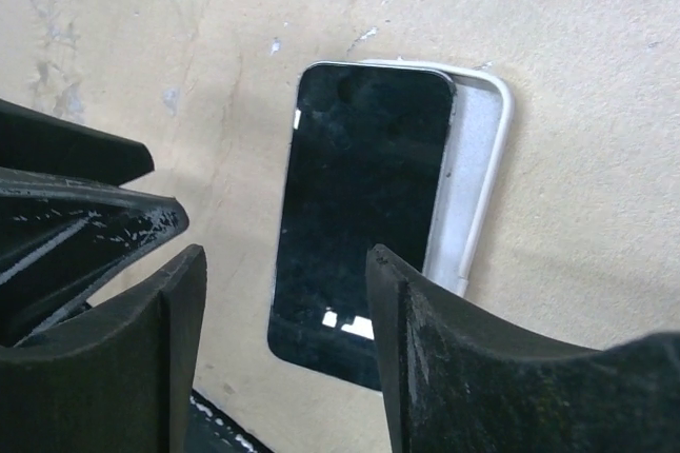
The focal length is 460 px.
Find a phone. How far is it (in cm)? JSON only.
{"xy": [374, 110], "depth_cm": 20.0}
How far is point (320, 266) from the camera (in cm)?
21.7
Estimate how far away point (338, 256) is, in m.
0.213
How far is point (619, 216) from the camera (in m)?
0.167
